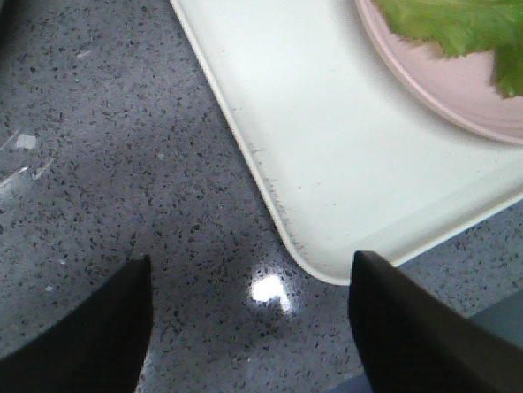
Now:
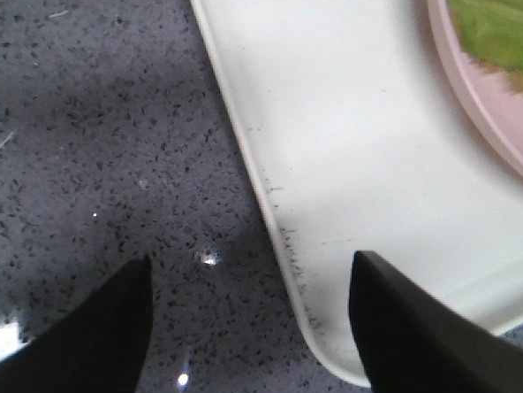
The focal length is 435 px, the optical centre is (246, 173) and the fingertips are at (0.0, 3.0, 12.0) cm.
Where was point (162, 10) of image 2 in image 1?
[162, 32]
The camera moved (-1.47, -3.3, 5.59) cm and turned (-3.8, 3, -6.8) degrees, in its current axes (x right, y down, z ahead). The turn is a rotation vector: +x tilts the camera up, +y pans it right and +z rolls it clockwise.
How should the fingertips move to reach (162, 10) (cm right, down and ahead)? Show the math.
Match in image 1: (162, 32)
Lens distortion: small
Without the rotation = (162, 32) rotated by (3.8, -3, 6.8) degrees = (155, -13)
Shift in y = -13 − 10 = -23 px
Pixels from centre = -13 − 173 = -186 px
Depth = (focal length × move down − pixels from centre × move ahead) / shift = (435 × (-3.3) − (-186) × 5.59) / (-23) = (-1435.5 − (-1039.74)) / (-23) = -395.76 / (-23) = 17.2 cm
Right of the camera = (x − centre x) × depth / focal length = (162 − 246) × 17.2 / 435 = -3.3 cm
Down from the camera = (y − centre y) × depth / focal length = (10 − 173) × 17.2 / 435 = -6.4 cm
From the fingertips = (right, down, depth) − fingertips = (-3.3, -6.4, 17.2) − (0.0, 3.0, 12.0) = (-3.3, -9.4, 5.2) cm
Is that point where the fingertips would close? no
